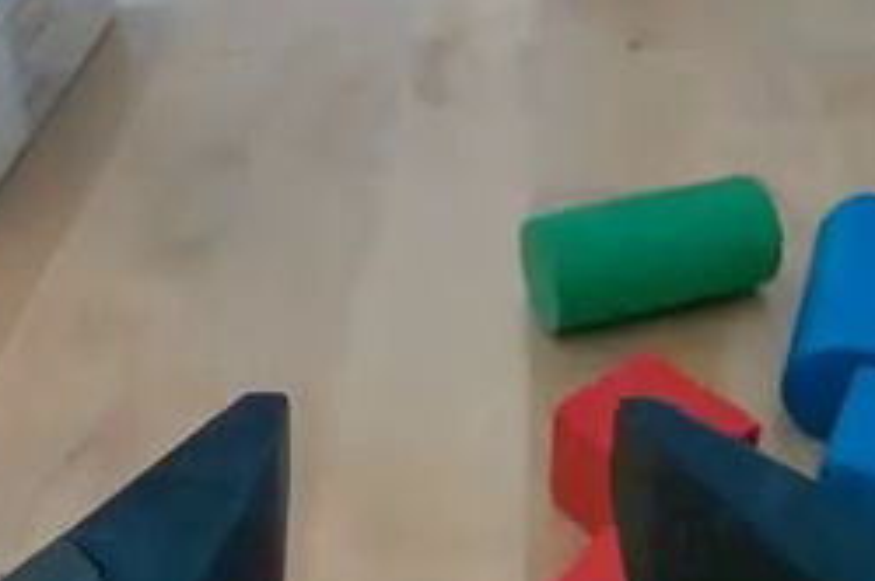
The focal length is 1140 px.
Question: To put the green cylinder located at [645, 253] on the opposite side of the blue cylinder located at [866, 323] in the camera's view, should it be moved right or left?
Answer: right

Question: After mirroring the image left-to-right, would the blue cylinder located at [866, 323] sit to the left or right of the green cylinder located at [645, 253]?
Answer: left

